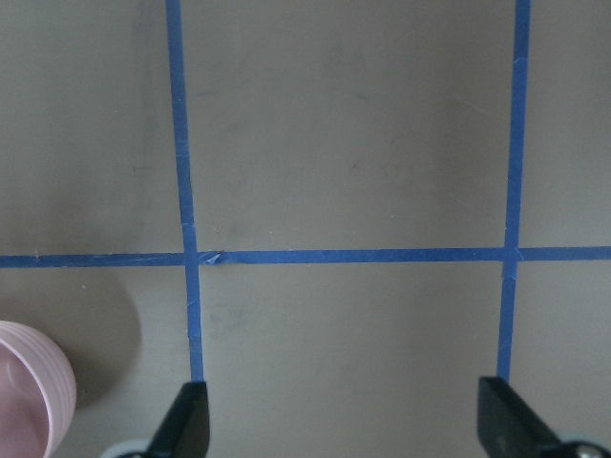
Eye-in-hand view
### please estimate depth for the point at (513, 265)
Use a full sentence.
From where the picture was taken, the point at (513, 265) is about 0.323m away.

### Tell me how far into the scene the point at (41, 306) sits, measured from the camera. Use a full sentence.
From where the picture was taken, the point at (41, 306) is about 0.343m away.

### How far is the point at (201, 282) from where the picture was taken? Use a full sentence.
From the lens, the point at (201, 282) is about 0.334m away.

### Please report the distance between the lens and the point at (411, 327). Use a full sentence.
The image puts the point at (411, 327) at a depth of 0.333m.

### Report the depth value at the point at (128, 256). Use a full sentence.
The point at (128, 256) appears at a camera distance of 0.333m.

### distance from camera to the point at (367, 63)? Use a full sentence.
From where the picture was taken, the point at (367, 63) is about 0.303m away.

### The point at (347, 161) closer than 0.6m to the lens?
Yep.

